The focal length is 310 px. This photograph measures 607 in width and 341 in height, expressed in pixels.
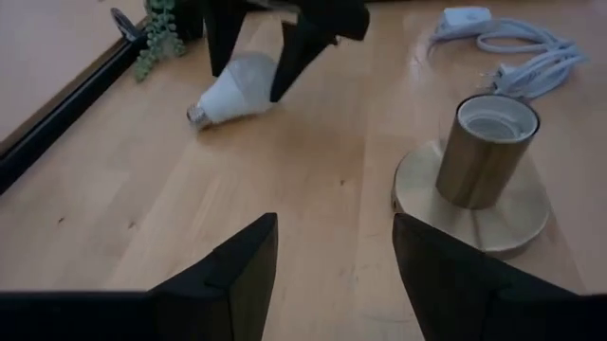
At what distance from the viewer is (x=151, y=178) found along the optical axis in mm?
279

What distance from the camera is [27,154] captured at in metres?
0.318

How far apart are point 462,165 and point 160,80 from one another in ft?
1.233

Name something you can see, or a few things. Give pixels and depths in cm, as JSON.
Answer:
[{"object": "brass socket", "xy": [484, 142], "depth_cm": 15.9}, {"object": "lightbulb", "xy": [232, 90], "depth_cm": 29.8}]

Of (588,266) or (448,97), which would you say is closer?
(588,266)

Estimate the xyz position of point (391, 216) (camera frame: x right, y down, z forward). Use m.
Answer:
(0.061, 0.030, 0.220)

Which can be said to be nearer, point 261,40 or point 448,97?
point 448,97

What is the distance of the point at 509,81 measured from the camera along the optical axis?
280mm

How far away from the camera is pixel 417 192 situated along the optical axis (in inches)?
8.36

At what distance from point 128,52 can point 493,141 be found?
466mm

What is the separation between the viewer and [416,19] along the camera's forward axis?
0.407 metres

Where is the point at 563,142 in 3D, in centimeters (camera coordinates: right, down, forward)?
(20.6, -2.5, 24.3)

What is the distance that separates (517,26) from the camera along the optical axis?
0.336m

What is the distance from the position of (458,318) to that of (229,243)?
56 mm

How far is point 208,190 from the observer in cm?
25.9

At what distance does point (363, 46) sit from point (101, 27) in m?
0.478

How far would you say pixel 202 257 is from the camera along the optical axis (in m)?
0.219

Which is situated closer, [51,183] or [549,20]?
[51,183]
